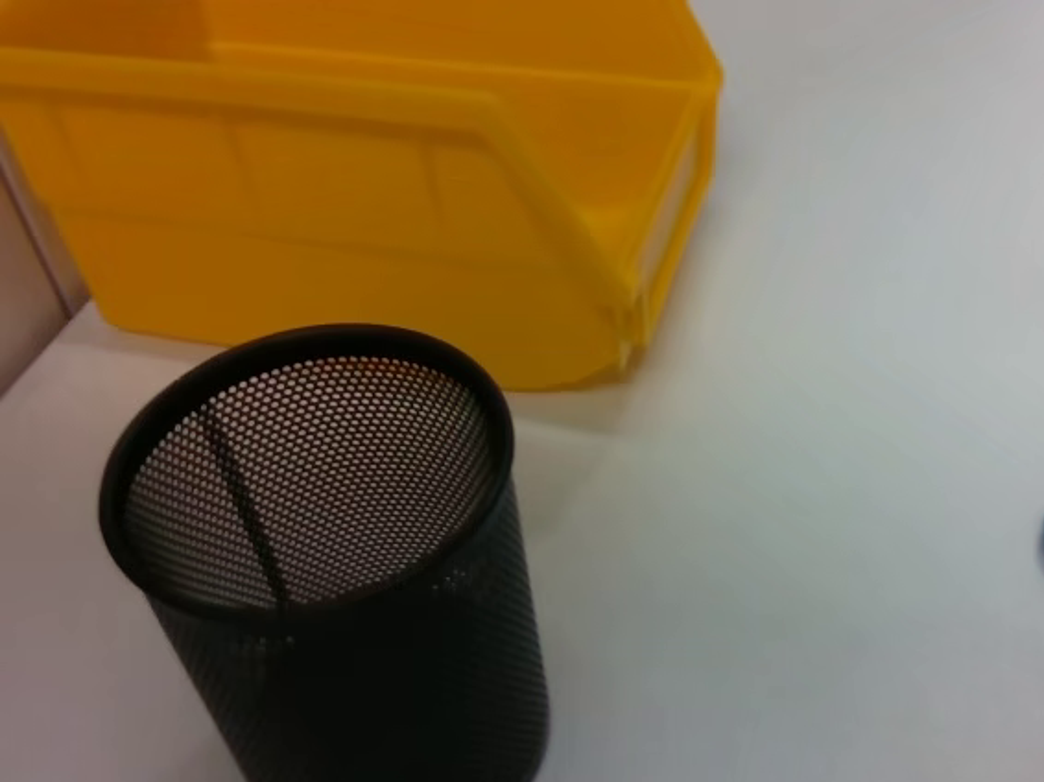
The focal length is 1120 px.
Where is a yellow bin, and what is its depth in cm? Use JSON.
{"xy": [476, 174], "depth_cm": 31.3}
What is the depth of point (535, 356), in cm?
36.9
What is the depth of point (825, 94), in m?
0.518
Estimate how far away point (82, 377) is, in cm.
41.3
